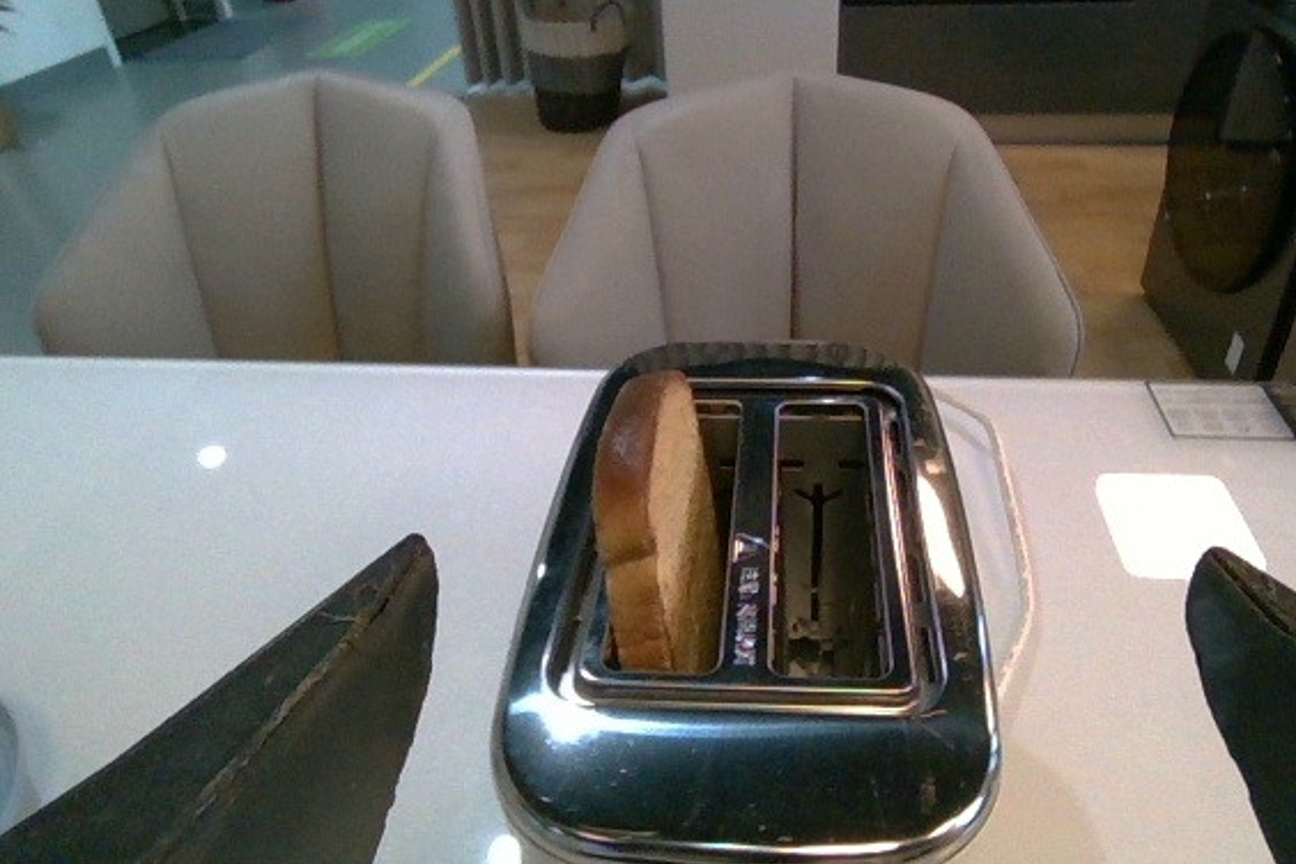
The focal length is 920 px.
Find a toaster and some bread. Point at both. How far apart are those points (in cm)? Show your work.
Toaster: at (747, 729), depth ≈ 26.5 cm
Bread: at (656, 522), depth ≈ 29.6 cm
Gap across the image ≈ 6.2 cm
Depth gap = 29.6 - 26.5 = 3.1 cm
Total distance = √(gap across the image² + depth gap²) = √(6.2² + 3.1²) = 6.9 cm
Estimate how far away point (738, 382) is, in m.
0.409
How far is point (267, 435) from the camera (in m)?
0.711
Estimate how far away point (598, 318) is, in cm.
84.0
